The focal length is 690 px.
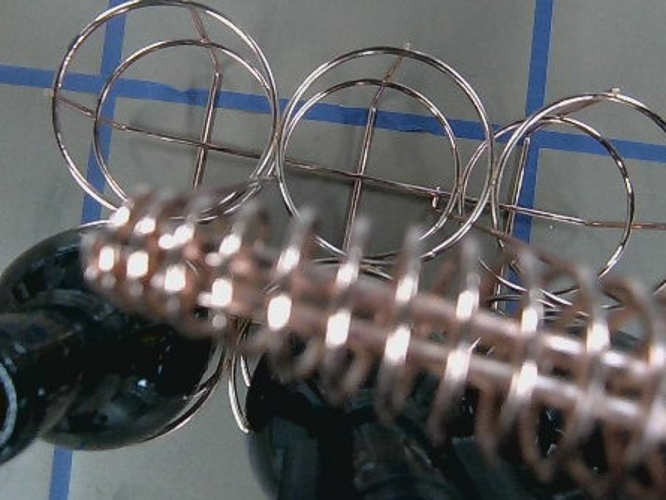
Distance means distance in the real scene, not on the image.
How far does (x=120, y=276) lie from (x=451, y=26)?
0.281 meters

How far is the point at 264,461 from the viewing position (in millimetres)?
212

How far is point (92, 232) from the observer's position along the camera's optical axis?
0.237 m

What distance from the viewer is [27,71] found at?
0.371 m

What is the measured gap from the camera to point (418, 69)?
38.0cm

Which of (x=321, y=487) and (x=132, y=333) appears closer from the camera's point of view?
(x=321, y=487)

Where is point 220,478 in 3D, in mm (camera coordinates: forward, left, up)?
(382, 61, -124)

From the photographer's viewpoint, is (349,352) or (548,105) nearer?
(349,352)

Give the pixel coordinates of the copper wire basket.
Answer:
[451, 318]

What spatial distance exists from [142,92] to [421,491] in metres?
0.307

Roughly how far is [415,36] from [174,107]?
0.455 ft

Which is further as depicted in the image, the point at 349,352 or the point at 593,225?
the point at 593,225

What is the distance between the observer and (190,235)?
0.511 feet

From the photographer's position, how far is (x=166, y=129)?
0.376m

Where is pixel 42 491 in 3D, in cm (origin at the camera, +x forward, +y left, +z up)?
(37.7, 15.6, -13.0)

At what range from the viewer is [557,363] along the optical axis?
0.474 feet

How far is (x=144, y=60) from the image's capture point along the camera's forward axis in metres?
0.375

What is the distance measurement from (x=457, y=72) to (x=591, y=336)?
0.260 meters
